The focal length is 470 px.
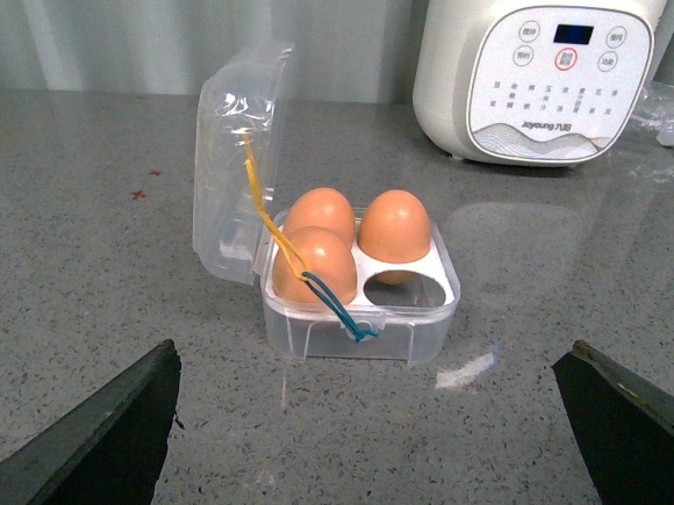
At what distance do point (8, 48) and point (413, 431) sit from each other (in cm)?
75.1

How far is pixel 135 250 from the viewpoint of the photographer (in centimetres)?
31.1

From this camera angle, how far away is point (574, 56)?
39.6 centimetres

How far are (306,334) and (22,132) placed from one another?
0.469m

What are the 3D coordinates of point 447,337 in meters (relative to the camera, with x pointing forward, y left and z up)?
(0.256, -0.061, -0.047)

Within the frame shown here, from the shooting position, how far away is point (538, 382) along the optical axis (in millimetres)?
232

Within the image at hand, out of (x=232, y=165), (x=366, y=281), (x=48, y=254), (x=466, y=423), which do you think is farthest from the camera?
(x=48, y=254)

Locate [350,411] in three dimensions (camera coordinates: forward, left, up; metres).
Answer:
(0.209, -0.006, -0.072)

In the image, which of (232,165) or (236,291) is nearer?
(232,165)

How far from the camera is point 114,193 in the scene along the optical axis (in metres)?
0.385

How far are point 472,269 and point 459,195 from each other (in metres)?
0.123

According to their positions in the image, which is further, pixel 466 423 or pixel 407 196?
pixel 407 196

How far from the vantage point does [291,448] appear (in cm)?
19.0

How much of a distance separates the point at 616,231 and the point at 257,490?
0.347 meters

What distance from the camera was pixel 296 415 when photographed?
8.07 inches

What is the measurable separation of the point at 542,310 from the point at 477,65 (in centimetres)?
23.3

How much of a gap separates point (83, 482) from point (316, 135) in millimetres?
514

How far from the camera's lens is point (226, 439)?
0.629ft

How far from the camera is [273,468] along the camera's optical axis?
0.182 m

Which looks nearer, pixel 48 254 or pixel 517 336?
pixel 517 336

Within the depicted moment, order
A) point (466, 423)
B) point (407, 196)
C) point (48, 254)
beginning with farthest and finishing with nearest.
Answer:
1. point (48, 254)
2. point (407, 196)
3. point (466, 423)

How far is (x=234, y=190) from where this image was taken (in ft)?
0.582

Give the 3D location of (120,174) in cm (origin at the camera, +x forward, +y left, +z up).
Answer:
(41.9, 19.8, 7.1)
